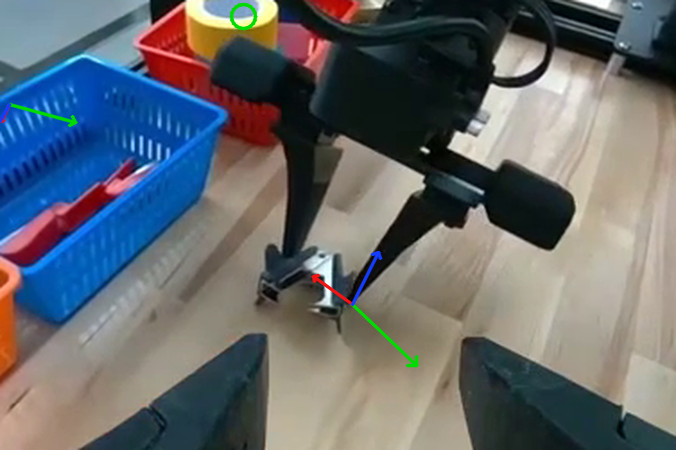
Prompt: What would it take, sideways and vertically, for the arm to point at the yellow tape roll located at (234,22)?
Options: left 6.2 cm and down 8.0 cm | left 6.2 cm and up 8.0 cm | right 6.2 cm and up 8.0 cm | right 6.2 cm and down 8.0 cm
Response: left 6.2 cm and up 8.0 cm

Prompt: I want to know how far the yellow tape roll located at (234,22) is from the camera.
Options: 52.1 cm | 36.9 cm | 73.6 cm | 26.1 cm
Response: 36.9 cm

